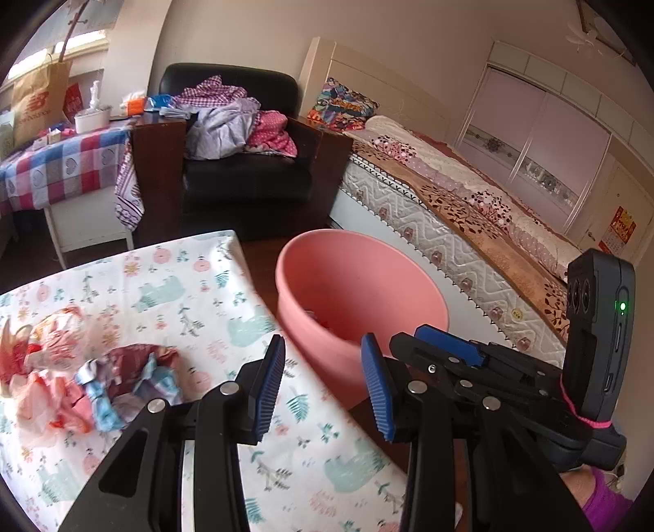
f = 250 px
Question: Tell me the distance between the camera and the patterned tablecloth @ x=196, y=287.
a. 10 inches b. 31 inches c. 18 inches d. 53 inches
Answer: a. 10 inches

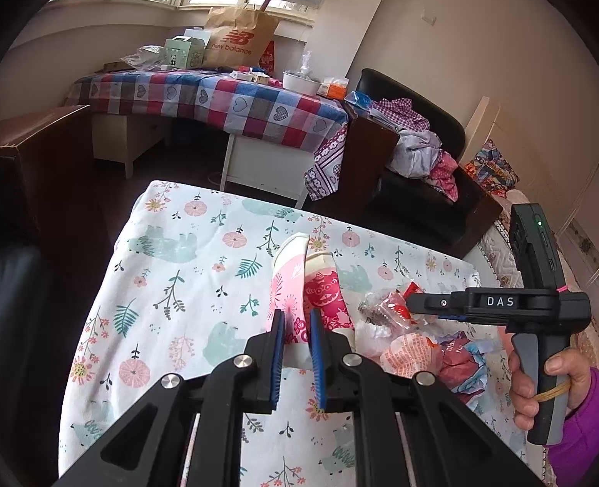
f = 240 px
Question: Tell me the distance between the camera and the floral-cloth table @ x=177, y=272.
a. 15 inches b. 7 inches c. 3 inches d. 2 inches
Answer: b. 7 inches

